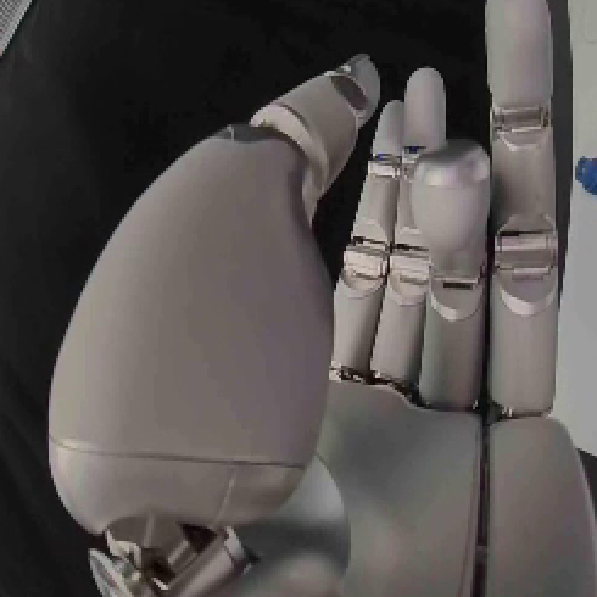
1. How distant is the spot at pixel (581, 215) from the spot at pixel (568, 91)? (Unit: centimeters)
Roughly 12.1 cm.
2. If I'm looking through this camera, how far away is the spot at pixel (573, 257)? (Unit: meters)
Depth: 0.218 m.
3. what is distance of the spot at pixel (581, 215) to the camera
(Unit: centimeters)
Approximately 21.3 cm.
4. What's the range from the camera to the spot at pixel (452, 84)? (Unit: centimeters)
Roughly 55.0 cm.
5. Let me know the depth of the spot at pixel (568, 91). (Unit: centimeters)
Roughly 23.8 cm.
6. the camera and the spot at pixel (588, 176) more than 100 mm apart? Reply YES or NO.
YES
